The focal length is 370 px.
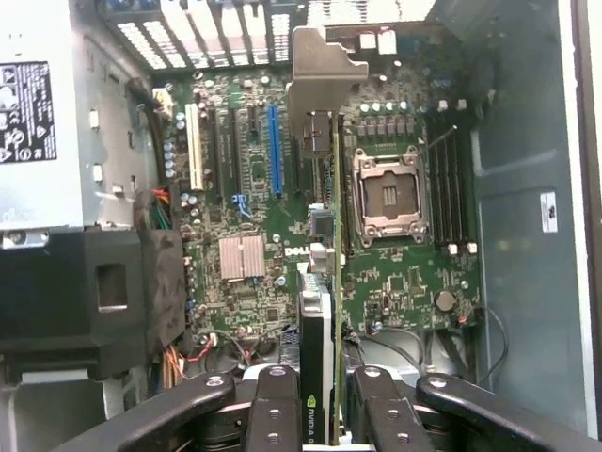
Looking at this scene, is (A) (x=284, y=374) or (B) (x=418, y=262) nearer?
(A) (x=284, y=374)

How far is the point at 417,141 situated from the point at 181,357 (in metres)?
0.318

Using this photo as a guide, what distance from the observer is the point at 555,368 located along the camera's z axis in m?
0.281

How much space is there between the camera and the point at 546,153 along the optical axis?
280 mm

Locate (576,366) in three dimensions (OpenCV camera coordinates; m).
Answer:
(0.195, 0.096, 0.259)

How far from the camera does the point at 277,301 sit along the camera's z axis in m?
0.386

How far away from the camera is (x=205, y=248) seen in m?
0.383

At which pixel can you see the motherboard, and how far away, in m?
(395,283), 0.389 m

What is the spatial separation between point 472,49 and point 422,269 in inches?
8.90

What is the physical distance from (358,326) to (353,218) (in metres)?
0.112

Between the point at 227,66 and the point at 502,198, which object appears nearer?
the point at 502,198

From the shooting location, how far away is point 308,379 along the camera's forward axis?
122 mm

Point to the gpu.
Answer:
(317, 319)

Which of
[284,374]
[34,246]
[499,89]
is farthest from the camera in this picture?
[499,89]

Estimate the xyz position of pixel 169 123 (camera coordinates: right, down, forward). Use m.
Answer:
(-0.135, -0.110, 0.381)

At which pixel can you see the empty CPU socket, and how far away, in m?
(388,192), 0.386 m

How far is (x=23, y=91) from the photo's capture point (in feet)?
0.770

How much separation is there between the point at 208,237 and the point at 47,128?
0.575ft

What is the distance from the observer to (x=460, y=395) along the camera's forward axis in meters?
0.093

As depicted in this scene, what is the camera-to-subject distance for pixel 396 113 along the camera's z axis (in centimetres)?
38.8
